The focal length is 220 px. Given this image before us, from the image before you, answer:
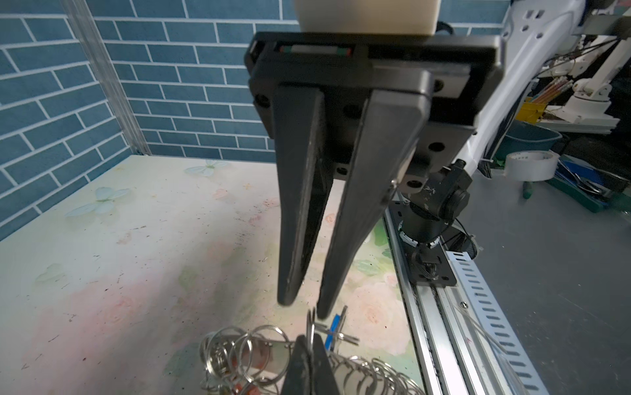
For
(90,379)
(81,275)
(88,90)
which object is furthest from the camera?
(88,90)

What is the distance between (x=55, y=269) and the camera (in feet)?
1.182

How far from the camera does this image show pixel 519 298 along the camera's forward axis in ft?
1.102

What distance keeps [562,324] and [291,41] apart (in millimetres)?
471

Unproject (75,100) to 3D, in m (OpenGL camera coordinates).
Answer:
(-0.550, 0.258, -0.528)

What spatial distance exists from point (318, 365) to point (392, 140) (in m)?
0.073

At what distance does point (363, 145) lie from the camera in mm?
74

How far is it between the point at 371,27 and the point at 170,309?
368 millimetres

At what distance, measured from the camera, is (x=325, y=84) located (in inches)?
3.04

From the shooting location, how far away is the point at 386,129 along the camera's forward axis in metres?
0.071

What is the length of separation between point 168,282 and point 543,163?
834 millimetres

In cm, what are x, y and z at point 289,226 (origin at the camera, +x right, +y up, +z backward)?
(-0.7, -0.4, -8.9)

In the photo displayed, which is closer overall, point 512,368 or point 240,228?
point 512,368

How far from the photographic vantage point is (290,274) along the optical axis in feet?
0.310

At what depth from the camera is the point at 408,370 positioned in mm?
265

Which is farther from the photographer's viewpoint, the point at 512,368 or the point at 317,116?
the point at 512,368

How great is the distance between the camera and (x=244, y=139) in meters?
0.664
